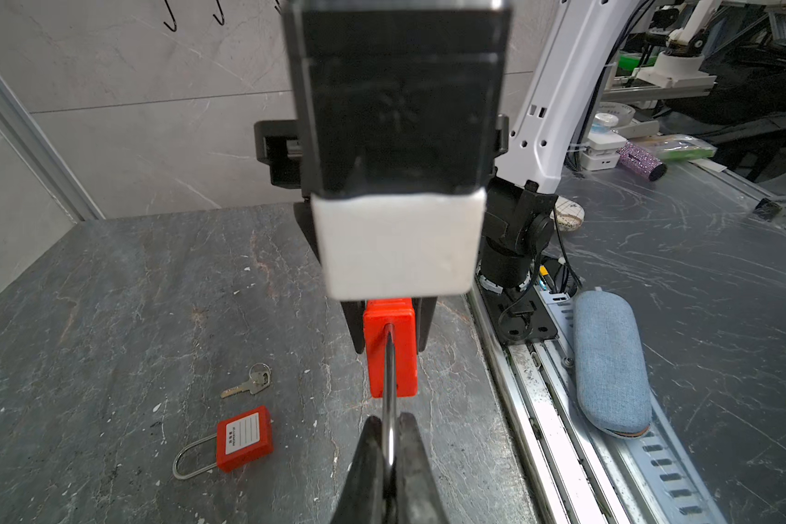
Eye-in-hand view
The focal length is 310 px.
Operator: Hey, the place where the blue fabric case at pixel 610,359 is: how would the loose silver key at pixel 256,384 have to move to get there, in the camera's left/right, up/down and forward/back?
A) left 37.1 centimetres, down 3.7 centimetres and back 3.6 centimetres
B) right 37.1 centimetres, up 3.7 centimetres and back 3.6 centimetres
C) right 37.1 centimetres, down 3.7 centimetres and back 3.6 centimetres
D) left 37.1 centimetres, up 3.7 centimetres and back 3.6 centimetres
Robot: B) right 37.1 centimetres, up 3.7 centimetres and back 3.6 centimetres
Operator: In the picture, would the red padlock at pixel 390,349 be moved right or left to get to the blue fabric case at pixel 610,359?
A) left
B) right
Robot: B) right
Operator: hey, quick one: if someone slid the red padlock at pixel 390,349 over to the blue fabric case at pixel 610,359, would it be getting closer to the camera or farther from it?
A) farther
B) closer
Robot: A) farther
